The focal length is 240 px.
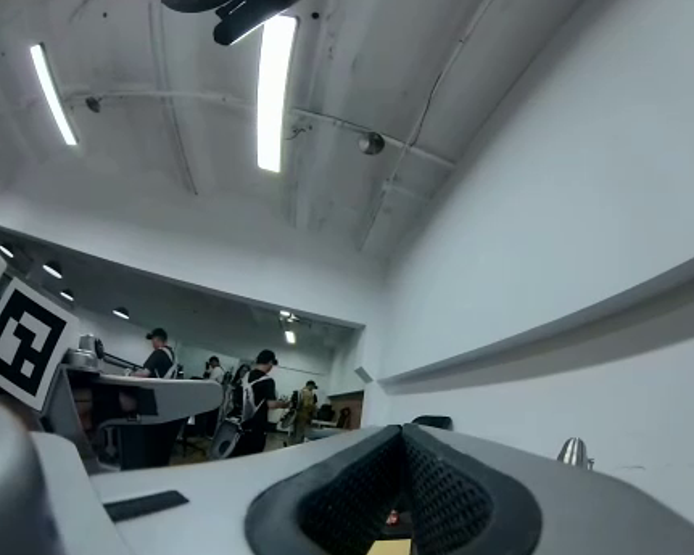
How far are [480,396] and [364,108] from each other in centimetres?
241.1

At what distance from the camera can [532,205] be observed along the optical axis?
90.7 cm

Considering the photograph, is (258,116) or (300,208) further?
(300,208)

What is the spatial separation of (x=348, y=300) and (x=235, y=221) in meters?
1.898

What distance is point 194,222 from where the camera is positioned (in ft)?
10.599

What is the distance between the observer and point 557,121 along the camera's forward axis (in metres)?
0.808

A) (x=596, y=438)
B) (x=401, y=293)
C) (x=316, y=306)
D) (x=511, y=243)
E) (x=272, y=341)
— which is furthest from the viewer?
(x=272, y=341)

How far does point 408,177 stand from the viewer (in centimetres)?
221.6

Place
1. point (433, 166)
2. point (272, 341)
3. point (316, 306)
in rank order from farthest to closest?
point (272, 341) > point (316, 306) > point (433, 166)

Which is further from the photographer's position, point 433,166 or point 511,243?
point 433,166

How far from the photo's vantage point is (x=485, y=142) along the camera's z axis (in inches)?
59.22

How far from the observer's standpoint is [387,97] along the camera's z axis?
6.042 ft

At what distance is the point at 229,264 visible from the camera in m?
3.043

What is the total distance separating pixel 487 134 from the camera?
1509 millimetres

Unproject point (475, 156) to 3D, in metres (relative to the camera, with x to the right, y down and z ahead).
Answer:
(0.930, -0.952, 1.602)

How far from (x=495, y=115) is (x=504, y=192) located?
0.836 meters

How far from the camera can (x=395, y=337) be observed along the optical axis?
2.292 metres

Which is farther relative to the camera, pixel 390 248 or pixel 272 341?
pixel 272 341

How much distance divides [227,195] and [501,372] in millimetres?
3936

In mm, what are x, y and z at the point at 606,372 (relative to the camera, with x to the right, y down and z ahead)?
(849, 301, 481)

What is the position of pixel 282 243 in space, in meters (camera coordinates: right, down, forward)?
(-0.858, -0.451, 3.291)

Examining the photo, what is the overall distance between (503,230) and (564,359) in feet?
2.320

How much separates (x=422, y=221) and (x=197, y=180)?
3.141 meters
